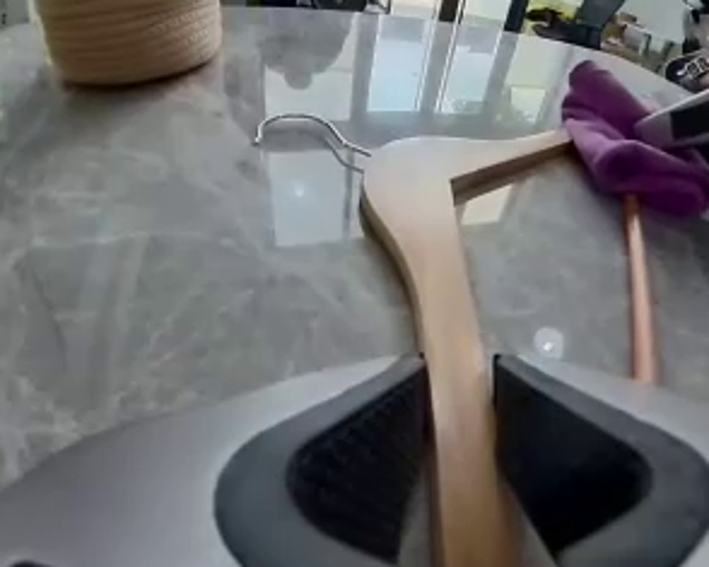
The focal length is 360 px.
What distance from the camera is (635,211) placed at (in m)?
0.180

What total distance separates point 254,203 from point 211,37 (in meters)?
0.208

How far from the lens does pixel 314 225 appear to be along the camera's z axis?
0.167m

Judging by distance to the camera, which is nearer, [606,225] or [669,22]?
[606,225]

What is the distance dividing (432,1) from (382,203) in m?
3.773

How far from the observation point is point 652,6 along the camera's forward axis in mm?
2395

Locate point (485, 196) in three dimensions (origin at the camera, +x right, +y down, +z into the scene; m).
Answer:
(0.072, -0.046, 0.189)

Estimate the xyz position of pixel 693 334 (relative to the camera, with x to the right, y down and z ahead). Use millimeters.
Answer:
(155, 36, 130)

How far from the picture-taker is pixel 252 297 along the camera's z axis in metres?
0.142

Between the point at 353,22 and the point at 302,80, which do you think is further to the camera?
the point at 353,22

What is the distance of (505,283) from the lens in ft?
0.490

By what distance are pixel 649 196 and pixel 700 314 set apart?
0.296 feet

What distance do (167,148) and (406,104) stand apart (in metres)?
0.170

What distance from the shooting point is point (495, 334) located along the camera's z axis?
13.3 cm

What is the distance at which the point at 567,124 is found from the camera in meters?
0.235

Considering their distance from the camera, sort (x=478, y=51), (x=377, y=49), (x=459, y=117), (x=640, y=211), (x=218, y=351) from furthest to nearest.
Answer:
1. (x=478, y=51)
2. (x=377, y=49)
3. (x=459, y=117)
4. (x=640, y=211)
5. (x=218, y=351)

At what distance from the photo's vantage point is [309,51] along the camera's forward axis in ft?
1.053

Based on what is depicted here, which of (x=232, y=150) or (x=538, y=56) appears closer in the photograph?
(x=232, y=150)

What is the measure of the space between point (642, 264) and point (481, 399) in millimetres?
121

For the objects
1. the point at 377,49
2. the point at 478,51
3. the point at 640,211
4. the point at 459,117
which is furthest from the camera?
the point at 478,51

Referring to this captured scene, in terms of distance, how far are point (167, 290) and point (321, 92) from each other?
19.1 cm

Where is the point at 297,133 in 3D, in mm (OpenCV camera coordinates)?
(-38, -90, 216)

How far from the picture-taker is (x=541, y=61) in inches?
16.59
